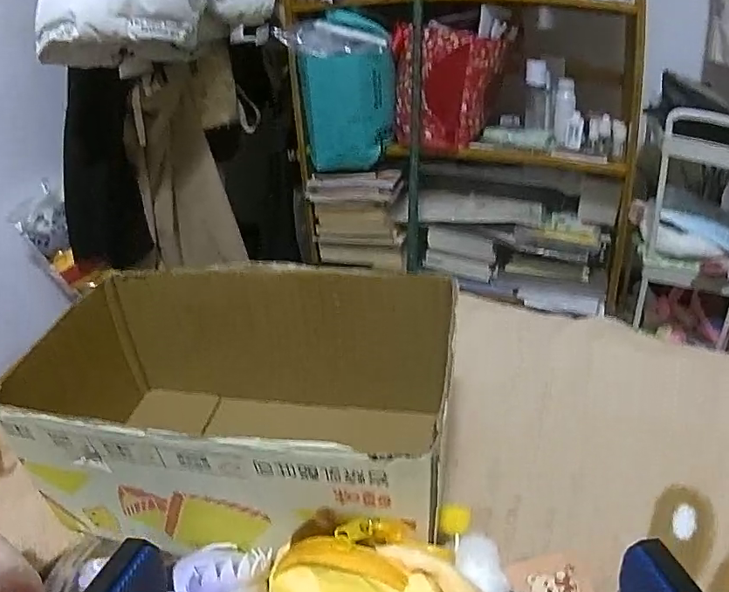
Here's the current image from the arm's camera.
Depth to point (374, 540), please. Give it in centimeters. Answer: 21.1cm
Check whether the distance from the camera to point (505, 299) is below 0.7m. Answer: no
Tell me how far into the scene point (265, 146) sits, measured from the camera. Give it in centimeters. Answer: 122.6cm
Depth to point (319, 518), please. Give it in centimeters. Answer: 22.3cm
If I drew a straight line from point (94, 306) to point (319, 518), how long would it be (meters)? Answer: 0.227m
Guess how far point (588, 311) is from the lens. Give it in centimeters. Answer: 107.8cm
